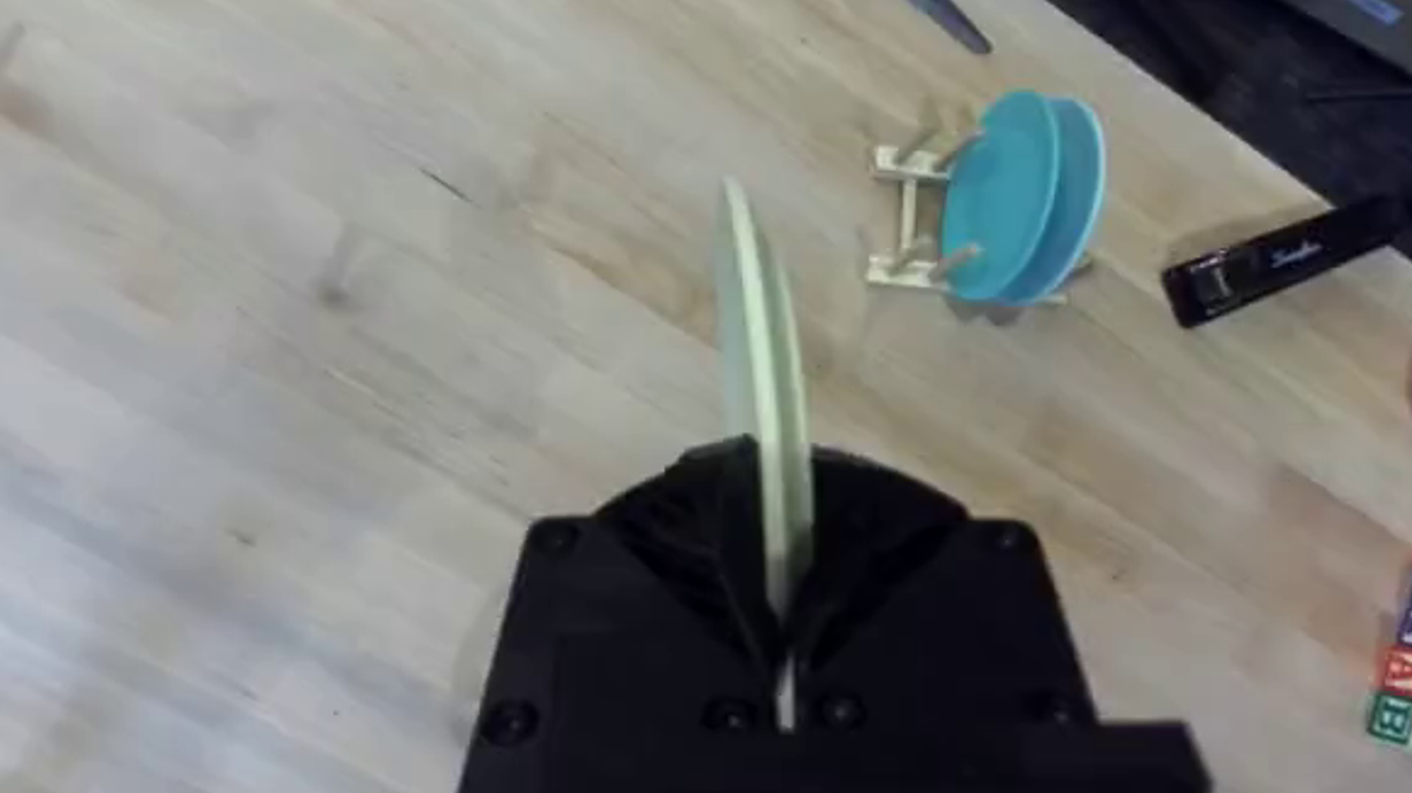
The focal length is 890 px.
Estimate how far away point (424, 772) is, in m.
0.456
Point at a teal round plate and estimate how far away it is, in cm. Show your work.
Location: (1001, 186)
Edges: (977, 299), (1023, 93)
Size in pixels = √((1023 - 977)² + (299 - 93)²) = 211 px
Actual size ≈ 11.0 cm
Distance = focal length · actual size / size in pixels = 890 · 11.0 / 211 = 46.4 cm
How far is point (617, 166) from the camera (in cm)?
51.0
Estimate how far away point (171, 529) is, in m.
0.443
